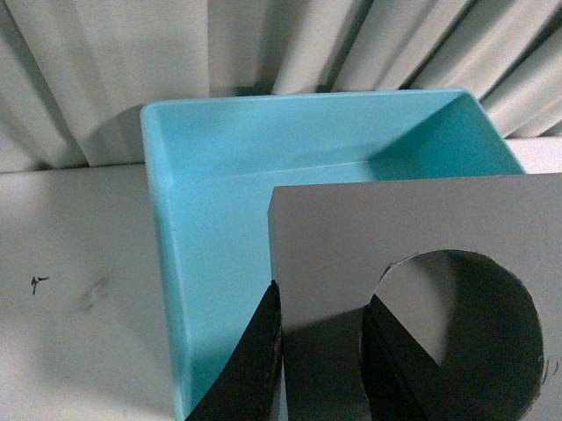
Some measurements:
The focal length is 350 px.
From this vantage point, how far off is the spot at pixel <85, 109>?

0.260 meters

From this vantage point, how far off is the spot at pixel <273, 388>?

0.073 meters

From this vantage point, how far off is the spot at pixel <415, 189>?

0.092 meters

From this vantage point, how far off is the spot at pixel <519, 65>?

0.366 meters

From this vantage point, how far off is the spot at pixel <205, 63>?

0.259 meters

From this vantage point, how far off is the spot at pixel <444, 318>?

0.103 meters

